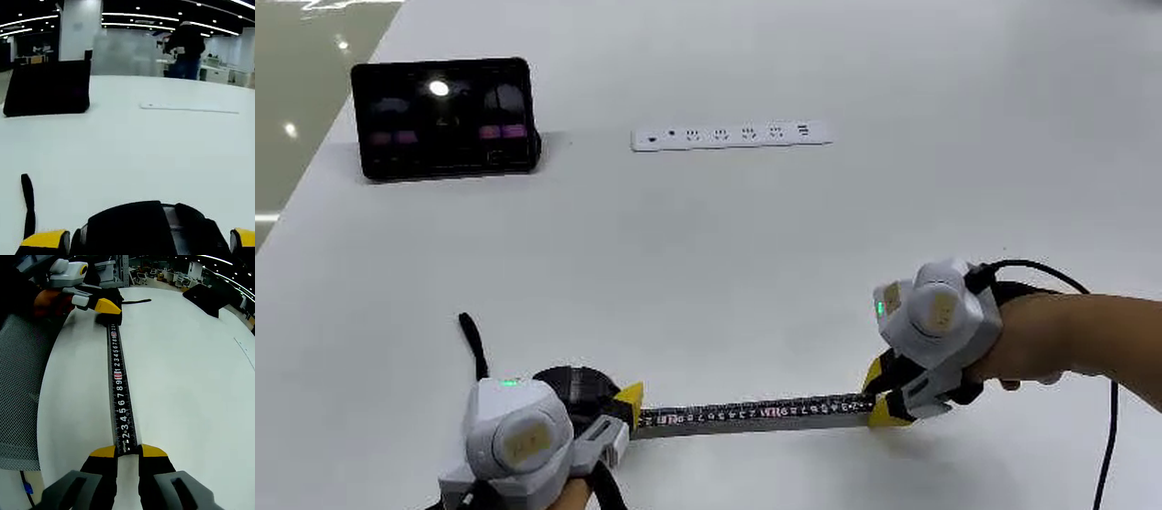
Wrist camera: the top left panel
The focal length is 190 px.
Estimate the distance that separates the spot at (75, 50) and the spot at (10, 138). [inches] 190.9
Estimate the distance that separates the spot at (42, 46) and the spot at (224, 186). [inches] 230.1
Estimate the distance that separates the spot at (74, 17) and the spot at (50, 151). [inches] 200.0
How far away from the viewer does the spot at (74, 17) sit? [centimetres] 430.3
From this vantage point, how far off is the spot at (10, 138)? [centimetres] 33.3
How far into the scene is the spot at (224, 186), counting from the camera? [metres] 0.224
